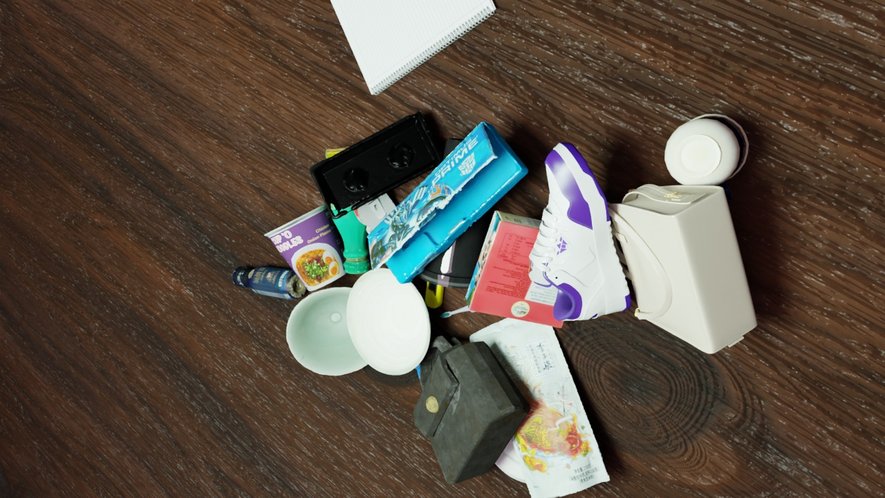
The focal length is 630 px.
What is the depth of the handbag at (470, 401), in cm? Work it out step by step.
Edge pixels: (467, 342), (467, 480)
True size ≈ 21.4 cm
Size in pixels = 480 - 342 = 138 px
Distance = focal length × true size / size in pixels = 630 × 21.4 / 138 = 97.7 cm
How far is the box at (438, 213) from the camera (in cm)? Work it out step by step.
Edge pixels: (374, 268), (506, 142)
True size ≈ 24.5 cm
Size in pixels = √((506 - 374)² + (268 - 142)²) = 182 px
Distance = focal length × true size / size in pixels = 630 × 24.5 / 182 = 84.8 cm
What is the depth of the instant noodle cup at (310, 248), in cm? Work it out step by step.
Edge pixels: (294, 219), (327, 285)
True size ≈ 12.7 cm
Size in pixels = √((327 - 294)² + (285 - 219)²) = 74 px
Distance = focal length × true size / size in pixels = 630 × 12.7 / 74 = 108.1 cm
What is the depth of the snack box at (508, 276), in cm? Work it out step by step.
Edge pixels: (511, 213), (511, 318)
True size ≈ 14.6 cm
Size in pixels = 318 - 213 = 105 px
Distance = focal length × true size / size in pixels = 630 × 14.6 / 105 = 87.6 cm
